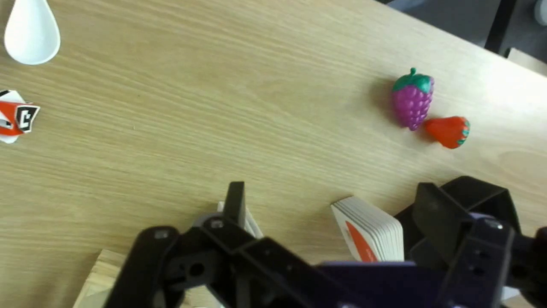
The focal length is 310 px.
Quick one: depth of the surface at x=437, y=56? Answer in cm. Around 42.3 cm.
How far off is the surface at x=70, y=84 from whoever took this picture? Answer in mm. Around 318 mm.
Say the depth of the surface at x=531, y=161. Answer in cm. Around 50.7 cm.
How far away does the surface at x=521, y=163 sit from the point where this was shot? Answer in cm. Around 50.3 cm.
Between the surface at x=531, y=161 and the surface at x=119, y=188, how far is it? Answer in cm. Around 61.0 cm.
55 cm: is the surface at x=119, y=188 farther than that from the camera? No.
